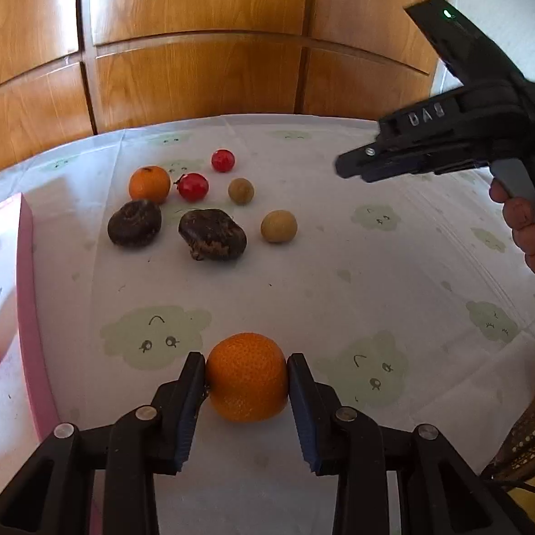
Query: Give me the width of the small red tomato at x=192, y=186, please. [mm] Roughly is fine. Number only.
Result: 27
Query: Identify the one closer to the camera: the dark brown round fruit at x=134, y=224 or the orange at x=245, y=368.
Result: orange
Query: What distance separates the small red tomato at x=192, y=186 from the camera (mm)? Roughly is fine. Number only.
Result: 236
